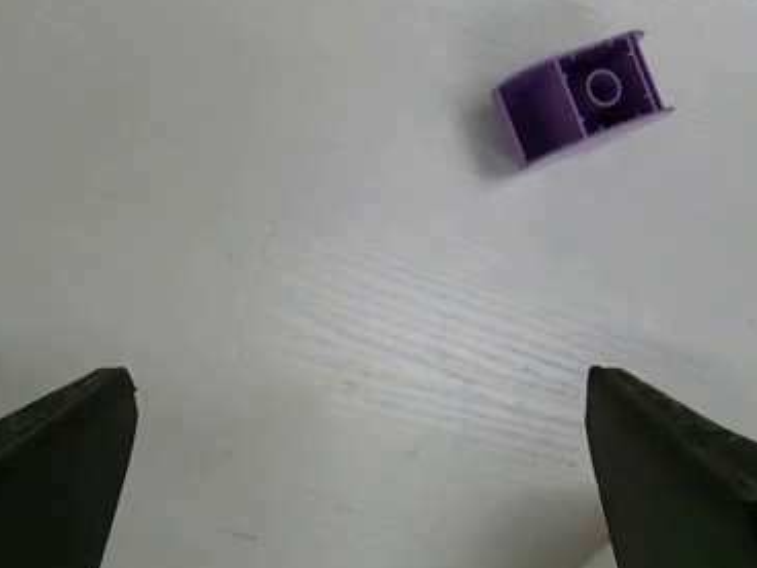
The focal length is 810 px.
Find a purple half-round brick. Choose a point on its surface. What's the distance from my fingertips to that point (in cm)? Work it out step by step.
Where the fingertips would meet: pixel (354, 385), depth ≈ 14.9 cm
Purple half-round brick: pixel (589, 91), depth ≈ 30.3 cm
Ahead = object depth - fingertip depth = 30.3 - 14.9 = 15.4 cm
Right of the fingertips ≈ 8.2 cm
Down from the fingertips ≈ -9.4 cm
Straight-line distance = √(ahead² + right² + down²) = √(15.4² + 8.2² + (-9.4)²) = 19.8 cm
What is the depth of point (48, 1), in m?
0.280
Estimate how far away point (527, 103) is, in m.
0.306
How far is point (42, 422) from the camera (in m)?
0.114
